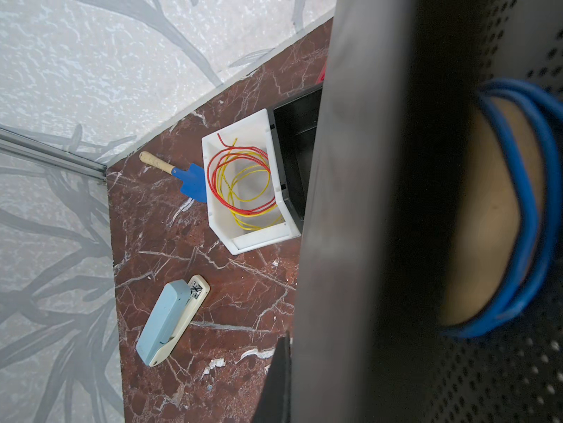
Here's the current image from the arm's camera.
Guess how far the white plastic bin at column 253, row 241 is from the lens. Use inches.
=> 14.8 inches
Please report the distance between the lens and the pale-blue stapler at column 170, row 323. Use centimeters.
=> 39.9 centimeters
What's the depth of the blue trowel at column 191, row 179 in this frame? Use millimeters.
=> 491 millimeters
